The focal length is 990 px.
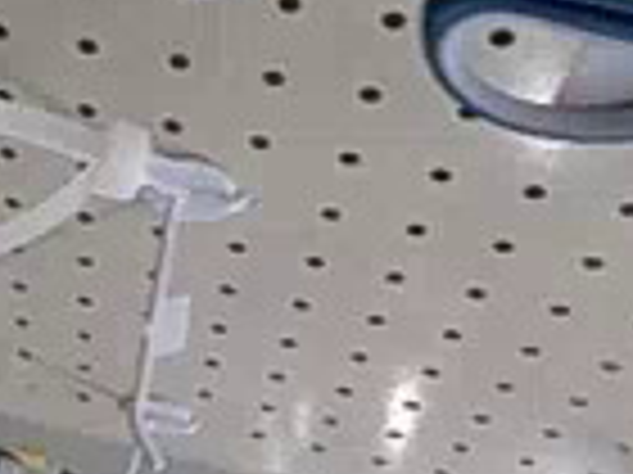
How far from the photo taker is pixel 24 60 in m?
0.302

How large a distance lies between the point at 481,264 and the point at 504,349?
0.054m

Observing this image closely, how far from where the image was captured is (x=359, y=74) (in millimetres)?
298

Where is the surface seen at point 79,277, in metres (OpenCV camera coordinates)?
(-0.097, 0.017, 0.396)

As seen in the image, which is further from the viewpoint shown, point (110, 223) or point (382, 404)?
point (382, 404)

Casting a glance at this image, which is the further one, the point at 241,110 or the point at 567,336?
the point at 567,336

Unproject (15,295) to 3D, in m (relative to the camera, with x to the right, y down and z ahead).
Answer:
(-0.129, 0.026, 0.412)

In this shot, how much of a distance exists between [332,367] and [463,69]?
0.257 metres

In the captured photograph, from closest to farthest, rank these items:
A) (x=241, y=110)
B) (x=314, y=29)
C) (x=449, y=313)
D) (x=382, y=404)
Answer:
(x=314, y=29) < (x=241, y=110) < (x=449, y=313) < (x=382, y=404)

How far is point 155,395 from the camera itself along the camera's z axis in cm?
46.7

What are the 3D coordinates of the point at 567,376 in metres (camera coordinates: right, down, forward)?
(0.092, 0.053, 0.414)

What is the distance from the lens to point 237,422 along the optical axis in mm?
479

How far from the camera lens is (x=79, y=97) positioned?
12.36 inches

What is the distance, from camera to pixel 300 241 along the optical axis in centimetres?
36.2

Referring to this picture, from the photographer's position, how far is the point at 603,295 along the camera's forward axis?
37.0 cm

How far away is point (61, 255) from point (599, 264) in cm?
19.3

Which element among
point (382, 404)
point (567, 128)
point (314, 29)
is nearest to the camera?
point (567, 128)

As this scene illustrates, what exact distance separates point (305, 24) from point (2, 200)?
0.146 meters

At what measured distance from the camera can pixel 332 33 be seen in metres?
0.286

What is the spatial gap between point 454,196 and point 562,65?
62 millimetres

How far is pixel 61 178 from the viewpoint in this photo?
346 mm
